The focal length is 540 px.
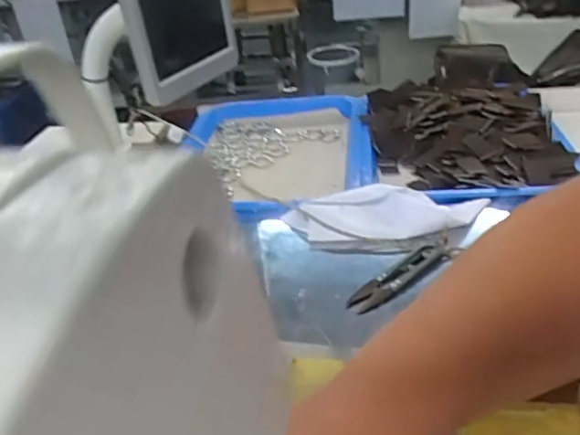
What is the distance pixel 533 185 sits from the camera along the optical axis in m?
0.522

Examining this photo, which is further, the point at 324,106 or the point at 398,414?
the point at 324,106

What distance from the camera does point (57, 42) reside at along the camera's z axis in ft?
8.437

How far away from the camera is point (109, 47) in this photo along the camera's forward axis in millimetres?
636

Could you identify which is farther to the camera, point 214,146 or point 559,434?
point 214,146

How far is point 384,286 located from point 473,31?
178.6 cm

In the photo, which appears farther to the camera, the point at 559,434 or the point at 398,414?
the point at 559,434

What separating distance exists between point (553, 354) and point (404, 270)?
6.35 inches

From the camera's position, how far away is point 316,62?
8.848 feet

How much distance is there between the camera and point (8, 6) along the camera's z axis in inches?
93.87

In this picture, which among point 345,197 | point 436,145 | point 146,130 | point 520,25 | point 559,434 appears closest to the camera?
point 559,434

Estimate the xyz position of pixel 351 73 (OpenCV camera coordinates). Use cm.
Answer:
(31.1, -73.0, 276.4)

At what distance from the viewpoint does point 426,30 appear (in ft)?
7.334

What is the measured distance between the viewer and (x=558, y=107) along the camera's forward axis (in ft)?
2.305

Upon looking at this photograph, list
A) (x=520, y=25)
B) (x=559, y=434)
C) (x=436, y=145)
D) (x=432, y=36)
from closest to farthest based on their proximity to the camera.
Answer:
(x=559, y=434), (x=436, y=145), (x=520, y=25), (x=432, y=36)

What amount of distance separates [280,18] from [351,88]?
2.243 ft

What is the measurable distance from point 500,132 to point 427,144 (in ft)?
0.261

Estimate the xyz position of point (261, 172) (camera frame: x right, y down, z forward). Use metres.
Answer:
(-0.035, -0.055, 0.667)

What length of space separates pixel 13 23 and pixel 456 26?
1939 mm

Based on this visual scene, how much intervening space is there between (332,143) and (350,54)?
2.132 metres

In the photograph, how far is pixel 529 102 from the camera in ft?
2.204

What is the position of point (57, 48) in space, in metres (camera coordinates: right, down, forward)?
(-1.111, -0.804, 2.600)

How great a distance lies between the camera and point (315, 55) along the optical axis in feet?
8.794
